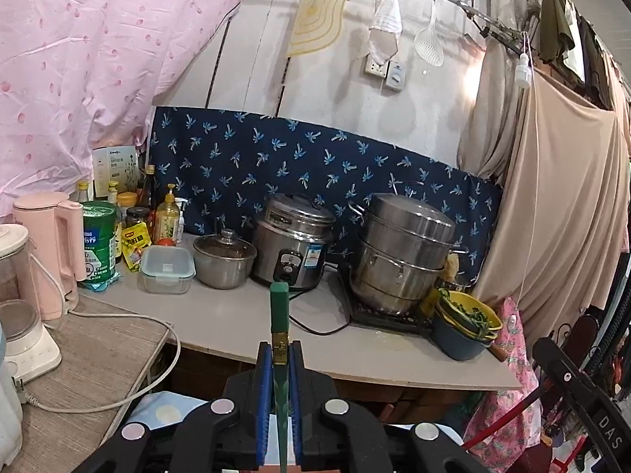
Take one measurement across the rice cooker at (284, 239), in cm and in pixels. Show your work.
True size: about 22.0 cm
Edge pixels: (255, 231), (326, 251)
Size in the image = sqrt((326 - 255)^2 + (251 - 231)^2) = 74 px
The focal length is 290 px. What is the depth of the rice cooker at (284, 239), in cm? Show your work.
Depth = focal length * true size / size in the image = 290 * 22.0 / 74 = 86.2 cm
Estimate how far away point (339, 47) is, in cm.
90.0
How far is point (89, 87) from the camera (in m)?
0.560
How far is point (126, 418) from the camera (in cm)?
41.9
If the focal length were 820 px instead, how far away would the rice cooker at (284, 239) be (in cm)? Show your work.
Depth = focal length * true size / size in the image = 820 * 22.0 / 74 = 243.8 cm
